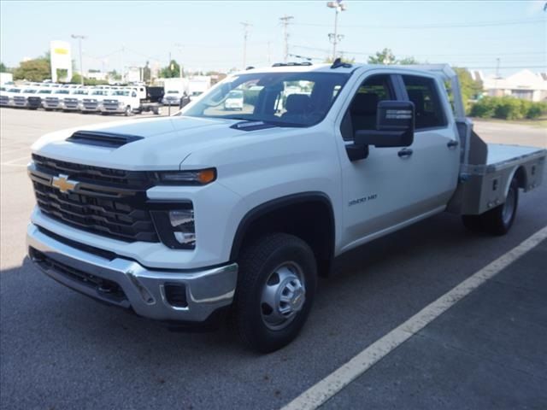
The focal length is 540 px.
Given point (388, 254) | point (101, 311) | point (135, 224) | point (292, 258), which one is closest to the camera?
point (135, 224)

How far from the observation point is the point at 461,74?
72.6m

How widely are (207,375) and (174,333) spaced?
0.67m

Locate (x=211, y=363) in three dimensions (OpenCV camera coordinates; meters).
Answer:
(-0.42, 1.07, 3.62)

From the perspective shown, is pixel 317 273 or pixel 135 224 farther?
pixel 317 273

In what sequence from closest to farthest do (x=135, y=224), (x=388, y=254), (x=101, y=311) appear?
(x=135, y=224) < (x=101, y=311) < (x=388, y=254)

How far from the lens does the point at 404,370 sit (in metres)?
3.50

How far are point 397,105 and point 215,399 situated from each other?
229cm

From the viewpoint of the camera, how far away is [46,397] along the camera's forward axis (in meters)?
3.19

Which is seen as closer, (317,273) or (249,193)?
(249,193)

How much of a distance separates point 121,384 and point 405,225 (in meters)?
3.00

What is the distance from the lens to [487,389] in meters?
3.31

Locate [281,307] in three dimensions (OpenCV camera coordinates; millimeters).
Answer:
(55, 699, 3635)

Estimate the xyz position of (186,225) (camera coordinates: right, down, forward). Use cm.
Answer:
(-49, 11, 303)

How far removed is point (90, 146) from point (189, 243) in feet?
3.12

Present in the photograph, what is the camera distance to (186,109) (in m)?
5.02

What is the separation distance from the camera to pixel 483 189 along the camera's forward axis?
577cm

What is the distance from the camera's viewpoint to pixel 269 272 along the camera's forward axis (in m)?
3.47

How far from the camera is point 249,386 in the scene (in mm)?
3326

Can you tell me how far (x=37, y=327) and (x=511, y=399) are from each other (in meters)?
3.35

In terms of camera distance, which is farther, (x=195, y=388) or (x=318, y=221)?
(x=318, y=221)

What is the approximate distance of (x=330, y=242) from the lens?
13.2ft

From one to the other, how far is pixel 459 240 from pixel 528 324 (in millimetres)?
2436
